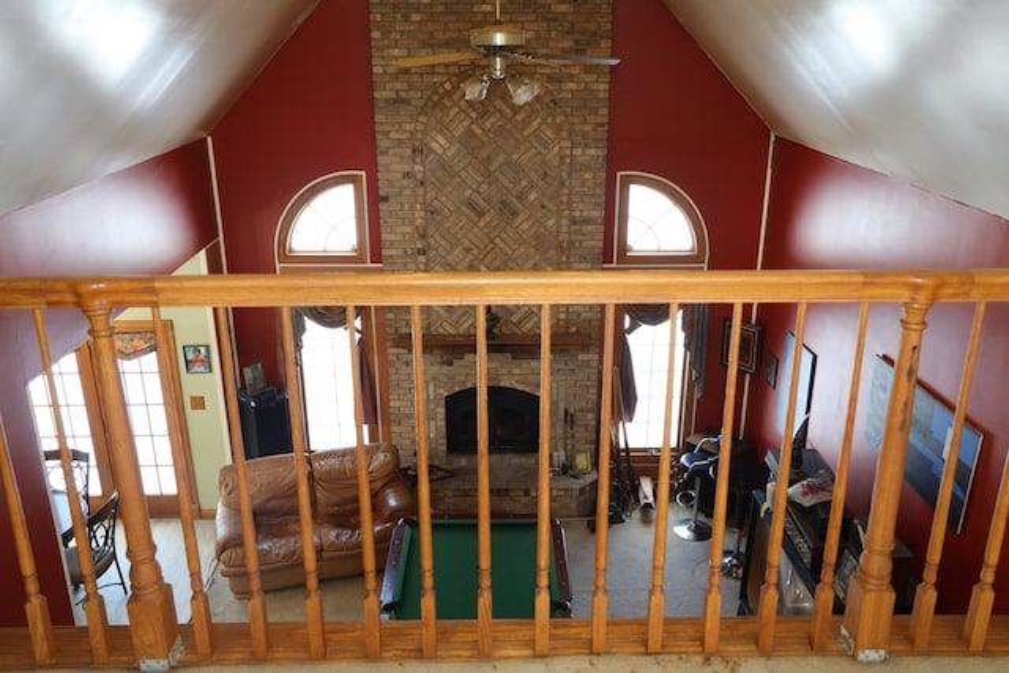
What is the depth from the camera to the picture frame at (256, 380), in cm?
816.4
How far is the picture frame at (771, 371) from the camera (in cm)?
764.5
